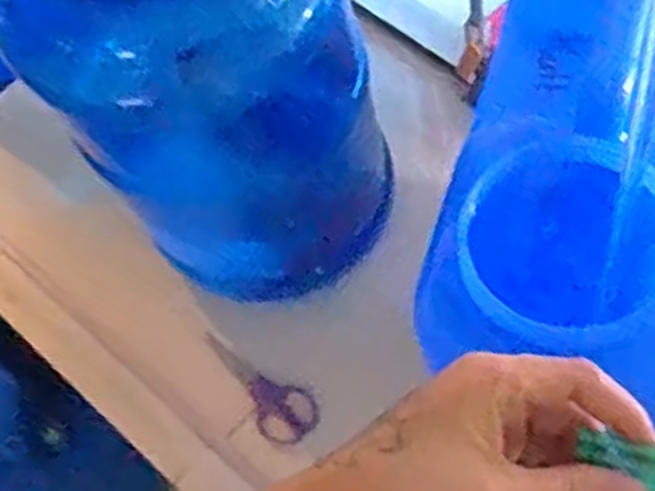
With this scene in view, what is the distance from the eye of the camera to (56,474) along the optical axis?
1116 mm

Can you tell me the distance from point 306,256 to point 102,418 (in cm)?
40.2

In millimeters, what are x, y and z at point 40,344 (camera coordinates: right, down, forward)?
(-333, 119, 1085)

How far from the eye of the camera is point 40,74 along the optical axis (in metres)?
0.682

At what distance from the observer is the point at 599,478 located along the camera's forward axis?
312 mm

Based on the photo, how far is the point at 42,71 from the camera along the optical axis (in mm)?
681

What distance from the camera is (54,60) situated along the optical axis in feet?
2.224

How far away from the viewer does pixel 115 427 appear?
3.710 feet

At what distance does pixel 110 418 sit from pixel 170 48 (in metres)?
0.587

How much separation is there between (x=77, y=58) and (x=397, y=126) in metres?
0.635

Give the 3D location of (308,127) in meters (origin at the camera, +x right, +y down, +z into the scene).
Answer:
(-0.014, -0.106, 0.793)

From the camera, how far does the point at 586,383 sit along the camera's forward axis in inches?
12.48

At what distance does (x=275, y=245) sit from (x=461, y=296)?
41.5cm

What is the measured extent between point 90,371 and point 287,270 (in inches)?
14.20

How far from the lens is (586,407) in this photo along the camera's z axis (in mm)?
318

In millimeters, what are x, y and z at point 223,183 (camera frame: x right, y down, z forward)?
(-90, -55, 804)

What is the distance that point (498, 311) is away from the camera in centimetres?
45.5
